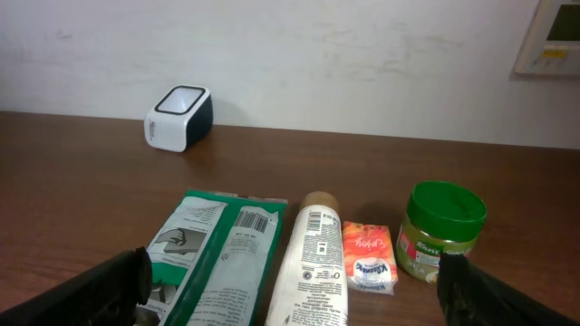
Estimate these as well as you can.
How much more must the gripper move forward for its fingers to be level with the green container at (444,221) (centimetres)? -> 14.1 centimetres along the approach axis.
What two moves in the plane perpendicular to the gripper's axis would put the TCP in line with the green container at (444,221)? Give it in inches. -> Shift 5.4 inches to the right and 3.3 inches down.
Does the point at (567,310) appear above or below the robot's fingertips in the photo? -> In the photo, the point at (567,310) is below the robot's fingertips.
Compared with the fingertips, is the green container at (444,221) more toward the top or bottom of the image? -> The green container at (444,221) is closer to the top edge than the fingertips.
